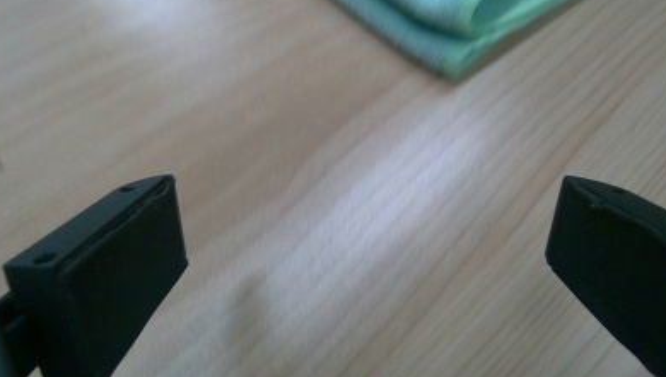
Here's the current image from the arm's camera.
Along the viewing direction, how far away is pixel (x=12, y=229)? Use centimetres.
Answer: 13.8
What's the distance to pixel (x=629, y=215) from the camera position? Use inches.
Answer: 2.6
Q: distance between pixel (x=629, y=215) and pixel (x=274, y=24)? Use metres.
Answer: 0.168
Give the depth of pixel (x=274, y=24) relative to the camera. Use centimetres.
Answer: 18.4
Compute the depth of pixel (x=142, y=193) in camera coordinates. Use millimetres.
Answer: 78
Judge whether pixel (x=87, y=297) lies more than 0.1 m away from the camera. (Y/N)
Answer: N.
